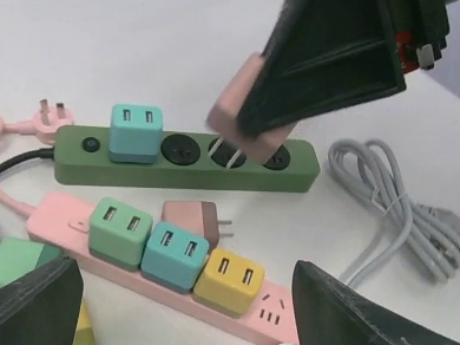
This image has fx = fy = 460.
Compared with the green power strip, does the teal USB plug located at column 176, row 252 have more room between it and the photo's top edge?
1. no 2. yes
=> 2.
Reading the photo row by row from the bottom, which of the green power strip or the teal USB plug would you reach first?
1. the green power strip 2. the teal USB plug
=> 2.
